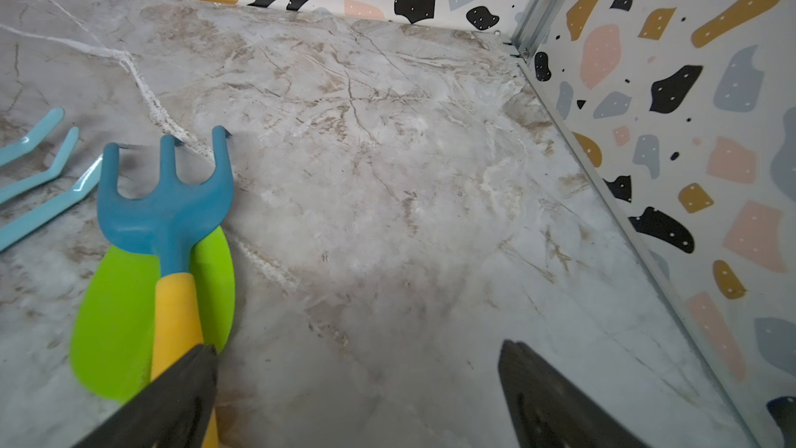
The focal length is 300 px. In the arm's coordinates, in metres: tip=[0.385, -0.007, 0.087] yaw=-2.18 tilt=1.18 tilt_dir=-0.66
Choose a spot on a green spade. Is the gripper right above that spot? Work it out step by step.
Green spade: pixel (114, 316)
Going straight down, the gripper lands at: (345, 396)
Error right in the image ~ -0.115 m
Error up in the image ~ 0.027 m
Image right, in the arm's axes = (cos(yaw), sin(yaw)) = (cos(-2.18), sin(-2.18)) = (-0.572, -0.820)
Image up, in the arm's axes = (-sin(yaw), cos(yaw)) = (0.820, -0.572)
Move = error right * image right + error up * image up = -0.115 * (-0.572, -0.820) + 0.027 * (0.820, -0.572) = (0.088, 0.079) m
New position = tip + move = (0.385, -0.007) + (0.088, 0.079) = (0.473, 0.072) m
Distance to move = sqrt(0.088**2 + 0.079**2) = 0.118 m
Lined up (within 0.02 m)? 0.118 >= 0.02, so no
